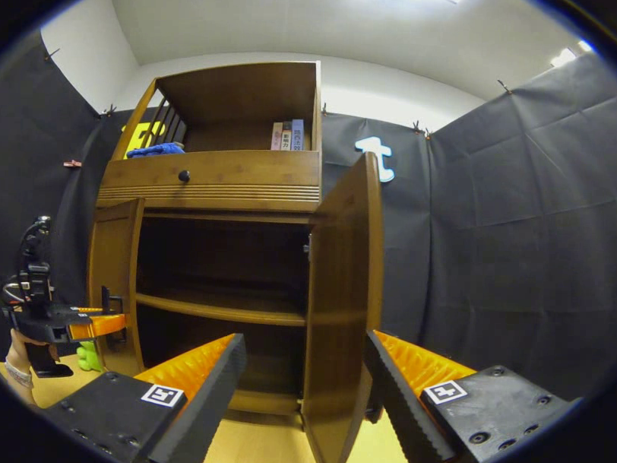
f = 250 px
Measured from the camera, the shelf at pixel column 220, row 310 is 46.1 cm away.
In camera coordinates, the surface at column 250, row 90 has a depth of 70.7 cm.
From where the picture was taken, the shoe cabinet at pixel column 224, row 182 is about 46.8 cm away.
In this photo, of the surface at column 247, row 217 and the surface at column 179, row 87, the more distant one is the surface at column 179, row 87.
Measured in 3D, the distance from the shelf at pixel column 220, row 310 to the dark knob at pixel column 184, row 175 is 32.9 cm.
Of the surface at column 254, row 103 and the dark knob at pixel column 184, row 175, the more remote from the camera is the surface at column 254, row 103.
